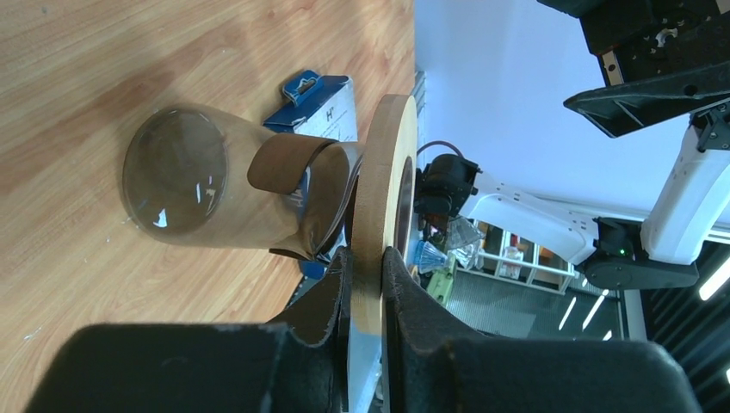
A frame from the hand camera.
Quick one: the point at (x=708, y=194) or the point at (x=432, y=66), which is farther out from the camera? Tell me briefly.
The point at (x=432, y=66) is deeper.
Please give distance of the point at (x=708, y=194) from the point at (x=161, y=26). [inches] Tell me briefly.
Best guess: 21.6 inches.
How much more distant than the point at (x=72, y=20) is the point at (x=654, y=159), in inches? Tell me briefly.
23.4 inches behind.
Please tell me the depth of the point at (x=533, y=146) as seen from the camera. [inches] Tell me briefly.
Around 32.7 inches.
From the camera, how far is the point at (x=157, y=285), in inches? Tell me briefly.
The depth is 9.3 inches.
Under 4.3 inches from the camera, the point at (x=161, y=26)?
no
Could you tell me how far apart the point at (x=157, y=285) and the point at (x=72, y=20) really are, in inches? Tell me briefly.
It comes to 6.0 inches.
